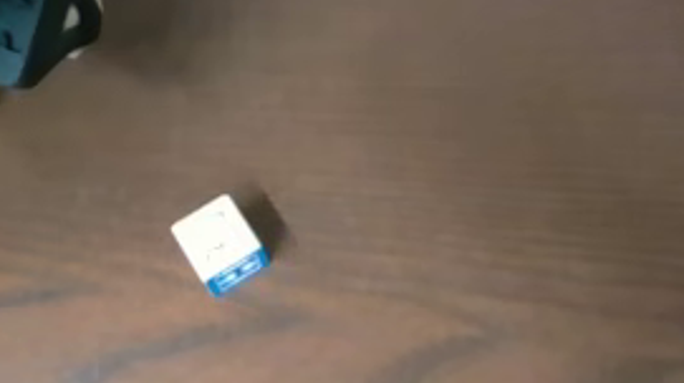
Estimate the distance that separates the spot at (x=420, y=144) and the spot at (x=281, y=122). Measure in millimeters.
67 millimeters
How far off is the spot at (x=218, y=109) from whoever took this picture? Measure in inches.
16.4 inches
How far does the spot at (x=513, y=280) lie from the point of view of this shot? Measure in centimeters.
38.2 centimeters
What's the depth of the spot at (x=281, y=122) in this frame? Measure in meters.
0.413 meters
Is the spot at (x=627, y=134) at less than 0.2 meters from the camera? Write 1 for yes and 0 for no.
0
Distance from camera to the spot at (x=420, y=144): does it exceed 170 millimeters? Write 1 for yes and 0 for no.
1
